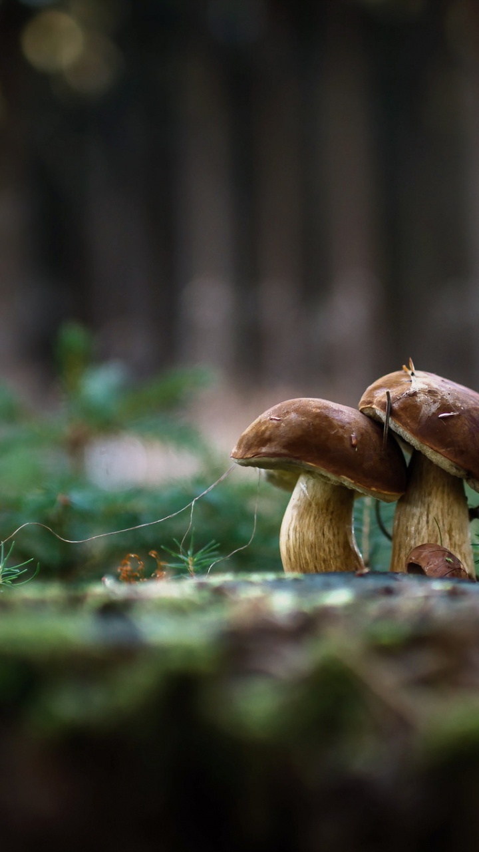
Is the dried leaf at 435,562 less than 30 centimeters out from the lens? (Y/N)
N
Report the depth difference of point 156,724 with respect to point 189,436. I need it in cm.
-41.2
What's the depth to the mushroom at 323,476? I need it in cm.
42.3
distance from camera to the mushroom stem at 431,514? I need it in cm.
42.7
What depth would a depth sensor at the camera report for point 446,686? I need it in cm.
22.9
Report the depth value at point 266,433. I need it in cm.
40.3
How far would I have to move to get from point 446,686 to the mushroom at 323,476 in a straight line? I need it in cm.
19.9
